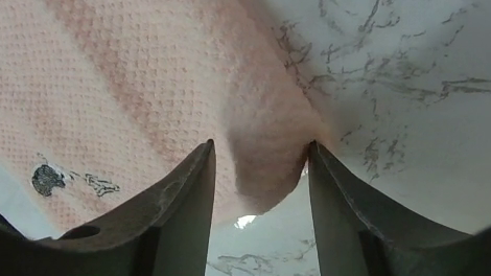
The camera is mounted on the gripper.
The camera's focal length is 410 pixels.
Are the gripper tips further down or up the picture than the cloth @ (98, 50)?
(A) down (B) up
A
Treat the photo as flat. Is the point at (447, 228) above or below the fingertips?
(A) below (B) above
A
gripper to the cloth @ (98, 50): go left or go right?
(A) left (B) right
A
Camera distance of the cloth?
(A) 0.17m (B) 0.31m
A
